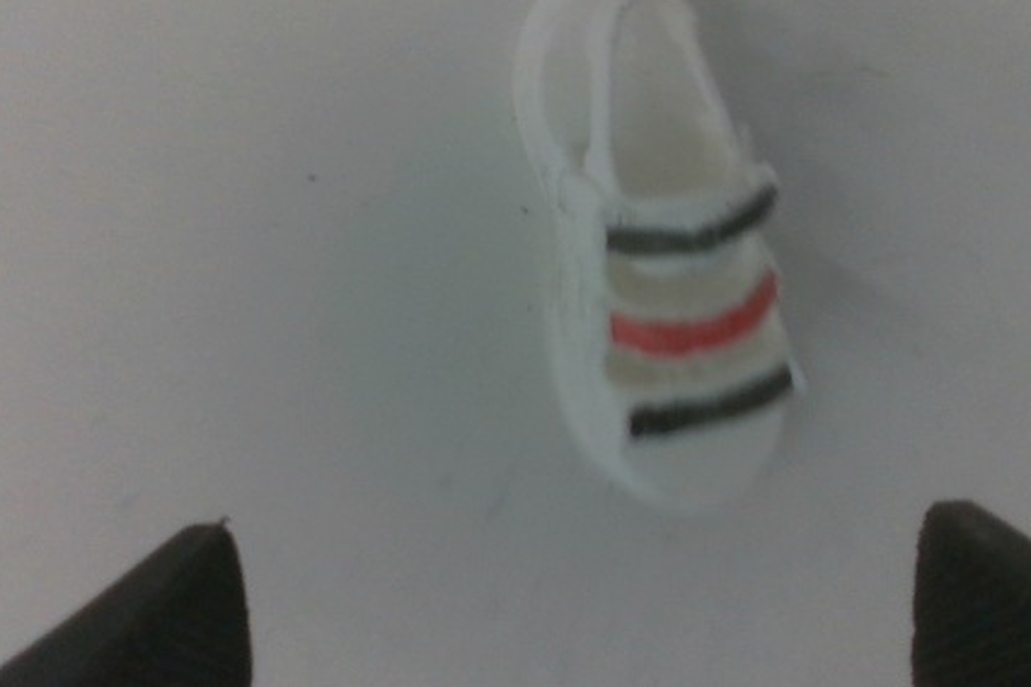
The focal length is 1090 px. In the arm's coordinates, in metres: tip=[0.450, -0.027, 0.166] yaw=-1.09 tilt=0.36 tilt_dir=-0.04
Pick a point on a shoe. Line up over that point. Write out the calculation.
Shoe: pixel (678, 380)
Going straight down, the gripper lands at: (457, 392)
Offset right in the image ≈ 0.047 m
Offset up in the image ≈ 0.004 m
Image right, in the arm's axes = (cos(yaw), sin(yaw)) = (cos(-1.09), sin(-1.09)) = (0.462, -0.887)
Image up, in the arm's axes = (-sin(yaw), cos(yaw)) = (0.887, 0.462)
Move = offset right × image right + offset up × image up = 0.047 × (0.462, -0.887) + 0.004 × (0.887, 0.462) = (0.025, -0.040) m
Goal = tip + move = (0.450, -0.027) + (0.025, -0.040) = (0.475, -0.067) m
Length of the move = √(0.025² + (-0.040)²) = 0.047 m
Lined up already (within 0.02 m)? 0.047 ≥ 0.02, so no
